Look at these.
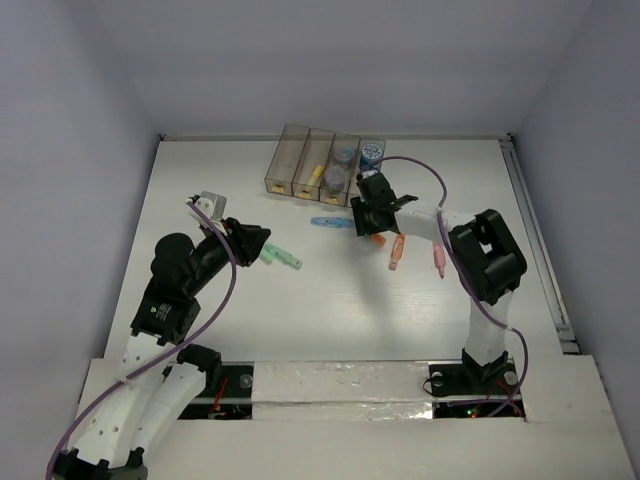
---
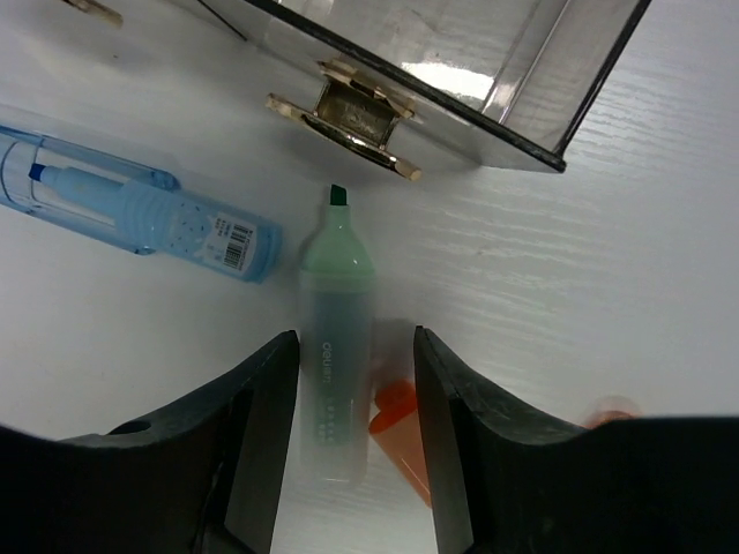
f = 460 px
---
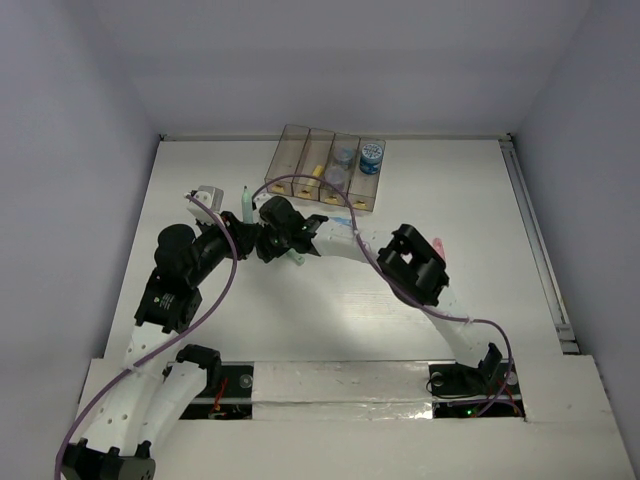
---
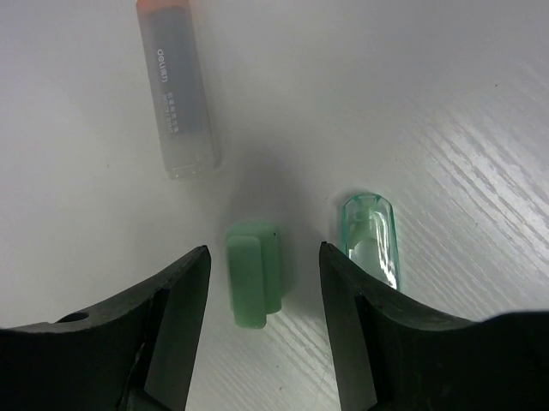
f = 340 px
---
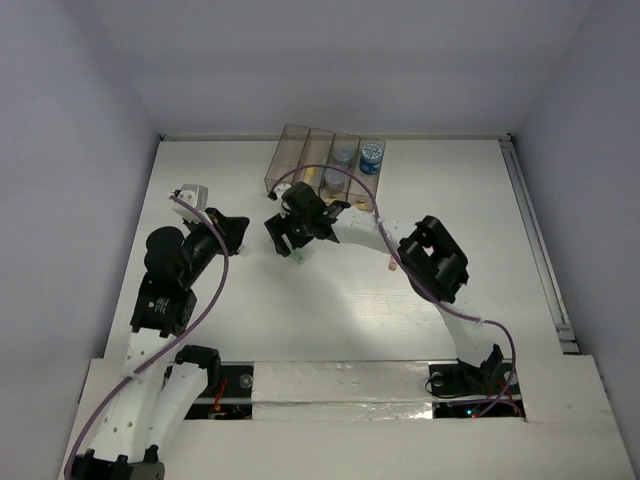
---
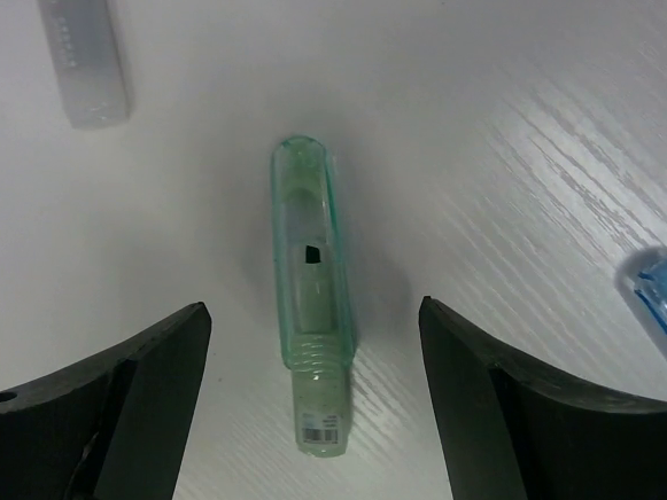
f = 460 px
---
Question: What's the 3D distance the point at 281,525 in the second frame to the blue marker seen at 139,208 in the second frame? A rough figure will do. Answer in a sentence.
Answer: I'd say 0.13 metres.

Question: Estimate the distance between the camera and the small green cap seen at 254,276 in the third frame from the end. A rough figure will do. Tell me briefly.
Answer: About 0.14 metres.

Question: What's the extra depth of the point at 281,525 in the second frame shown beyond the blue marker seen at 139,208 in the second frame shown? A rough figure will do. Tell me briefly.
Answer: Something like 0.04 metres.

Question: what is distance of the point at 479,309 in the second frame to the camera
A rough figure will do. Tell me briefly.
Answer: Approximately 0.15 metres.

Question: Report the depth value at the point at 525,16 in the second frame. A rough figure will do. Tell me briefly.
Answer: Depth: 0.13 metres.

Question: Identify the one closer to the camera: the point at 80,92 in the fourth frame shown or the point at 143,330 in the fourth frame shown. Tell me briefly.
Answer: Closer: the point at 143,330 in the fourth frame shown

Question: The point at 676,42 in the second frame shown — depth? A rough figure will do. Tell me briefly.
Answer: Roughly 0.13 metres from the viewpoint.

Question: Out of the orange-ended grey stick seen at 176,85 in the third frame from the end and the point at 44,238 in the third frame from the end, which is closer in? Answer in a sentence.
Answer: I'd say the orange-ended grey stick seen at 176,85 in the third frame from the end.

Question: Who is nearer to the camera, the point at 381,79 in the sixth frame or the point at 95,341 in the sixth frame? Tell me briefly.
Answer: The point at 381,79 in the sixth frame, it seems.

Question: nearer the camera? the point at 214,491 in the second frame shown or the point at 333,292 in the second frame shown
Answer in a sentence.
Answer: The point at 214,491 in the second frame shown is nearer.

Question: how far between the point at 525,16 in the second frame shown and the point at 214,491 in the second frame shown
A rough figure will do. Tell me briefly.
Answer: approx 0.14 metres

